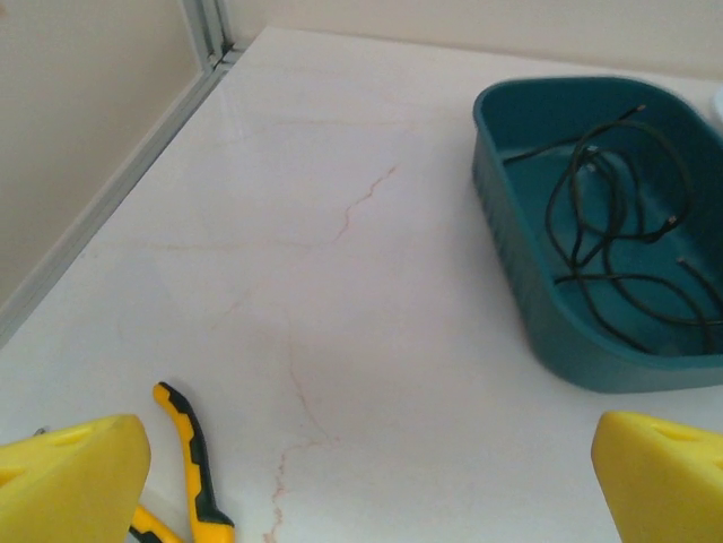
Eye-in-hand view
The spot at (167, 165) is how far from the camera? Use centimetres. 38.0 cm
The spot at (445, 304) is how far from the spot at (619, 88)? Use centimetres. 22.9 cm
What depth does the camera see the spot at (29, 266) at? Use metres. 0.355 m
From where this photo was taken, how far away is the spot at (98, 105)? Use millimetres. 404 mm
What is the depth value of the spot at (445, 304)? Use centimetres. 29.6 cm
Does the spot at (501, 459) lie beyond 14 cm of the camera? yes
